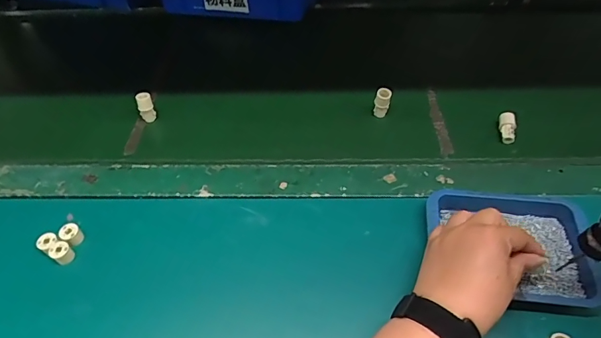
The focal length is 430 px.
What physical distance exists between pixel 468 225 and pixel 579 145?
0.28 metres

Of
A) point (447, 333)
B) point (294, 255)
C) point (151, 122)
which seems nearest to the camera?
point (447, 333)

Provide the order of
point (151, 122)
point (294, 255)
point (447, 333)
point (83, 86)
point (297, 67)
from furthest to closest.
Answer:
point (83, 86), point (297, 67), point (151, 122), point (294, 255), point (447, 333)

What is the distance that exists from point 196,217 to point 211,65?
45.4cm

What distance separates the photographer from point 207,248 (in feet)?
1.54

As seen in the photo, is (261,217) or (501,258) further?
(261,217)

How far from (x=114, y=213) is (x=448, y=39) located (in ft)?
2.15

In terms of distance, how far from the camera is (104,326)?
1.412ft

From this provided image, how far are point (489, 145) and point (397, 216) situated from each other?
17.5 centimetres

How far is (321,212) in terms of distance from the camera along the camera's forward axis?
0.49 meters

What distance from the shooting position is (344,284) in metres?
0.44

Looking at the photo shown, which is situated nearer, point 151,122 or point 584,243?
point 584,243

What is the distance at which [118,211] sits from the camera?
0.50 m

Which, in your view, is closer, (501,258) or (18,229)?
(501,258)

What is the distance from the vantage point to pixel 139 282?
453 millimetres

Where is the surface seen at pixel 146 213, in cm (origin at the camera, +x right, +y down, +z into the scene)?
(-18.0, 5.3, 50.0)

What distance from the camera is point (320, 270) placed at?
45.0 cm

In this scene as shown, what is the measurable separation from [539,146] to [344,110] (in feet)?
0.83

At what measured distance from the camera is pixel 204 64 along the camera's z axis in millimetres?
857

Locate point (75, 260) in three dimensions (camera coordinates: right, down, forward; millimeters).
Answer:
(-248, 101, 471)

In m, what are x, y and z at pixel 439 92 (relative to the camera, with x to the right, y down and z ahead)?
(0.204, -0.113, 0.632)

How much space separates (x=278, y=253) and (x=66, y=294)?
227 millimetres

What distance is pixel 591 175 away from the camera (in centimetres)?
51.0
